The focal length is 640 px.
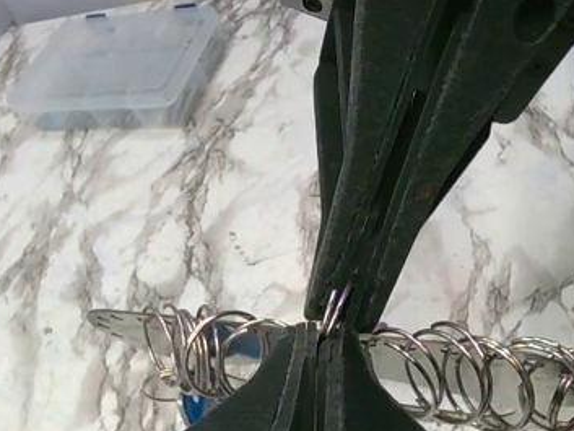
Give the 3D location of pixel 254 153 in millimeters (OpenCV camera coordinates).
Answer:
(-28, -54, 579)

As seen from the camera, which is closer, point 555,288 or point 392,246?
point 392,246

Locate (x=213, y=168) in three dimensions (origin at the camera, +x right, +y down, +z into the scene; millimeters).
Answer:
(-64, -41, 584)

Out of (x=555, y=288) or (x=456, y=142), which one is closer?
(x=456, y=142)

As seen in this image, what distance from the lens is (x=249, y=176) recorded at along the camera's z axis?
56.2 cm

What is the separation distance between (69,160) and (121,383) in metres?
0.281

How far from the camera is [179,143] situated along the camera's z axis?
62.2 cm

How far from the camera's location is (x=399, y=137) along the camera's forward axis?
134 mm

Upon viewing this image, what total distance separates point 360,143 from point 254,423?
0.068 metres

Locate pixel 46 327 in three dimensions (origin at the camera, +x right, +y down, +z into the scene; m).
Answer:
(-0.193, 0.091, 0.529)

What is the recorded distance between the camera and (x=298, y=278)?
0.474m

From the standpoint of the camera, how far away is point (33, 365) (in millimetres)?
509

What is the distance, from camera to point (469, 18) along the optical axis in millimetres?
124

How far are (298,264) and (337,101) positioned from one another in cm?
31.2

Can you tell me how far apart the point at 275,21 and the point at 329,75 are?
21.56 inches

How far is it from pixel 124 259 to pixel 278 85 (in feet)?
0.728

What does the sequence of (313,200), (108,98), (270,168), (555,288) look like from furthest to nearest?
(108,98) → (270,168) → (313,200) → (555,288)

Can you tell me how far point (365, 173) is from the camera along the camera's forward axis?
0.448 feet

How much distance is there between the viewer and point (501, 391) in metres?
0.145

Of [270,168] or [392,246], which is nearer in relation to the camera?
[392,246]

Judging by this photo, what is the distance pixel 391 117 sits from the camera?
133 mm

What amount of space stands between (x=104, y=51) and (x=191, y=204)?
0.239 m

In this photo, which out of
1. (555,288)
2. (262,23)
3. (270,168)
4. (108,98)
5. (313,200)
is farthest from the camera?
(262,23)
